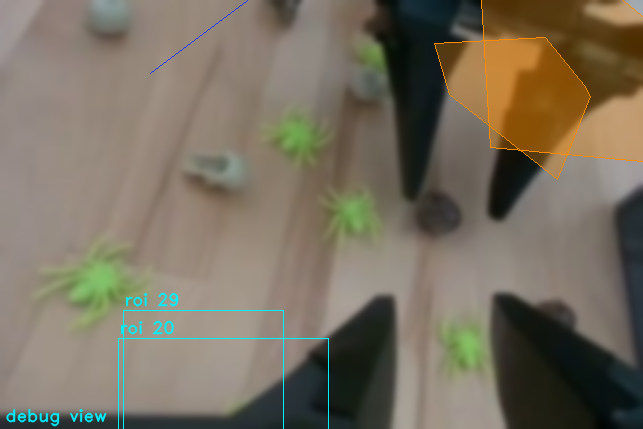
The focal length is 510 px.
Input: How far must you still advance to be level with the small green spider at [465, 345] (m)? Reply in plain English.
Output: The forward distance from the fingertips along the approach axis to the small green spider at [465, 345] is 0.094 metres.
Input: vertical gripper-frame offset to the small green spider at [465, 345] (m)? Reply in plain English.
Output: In the gripper frame, the vertical correction needed to align with the small green spider at [465, 345] is 0.071 metres down.
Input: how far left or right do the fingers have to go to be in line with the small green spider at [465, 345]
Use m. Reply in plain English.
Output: Measured sideways from the fingers, the position of the small green spider at [465, 345] is 0.023 metres to the right.
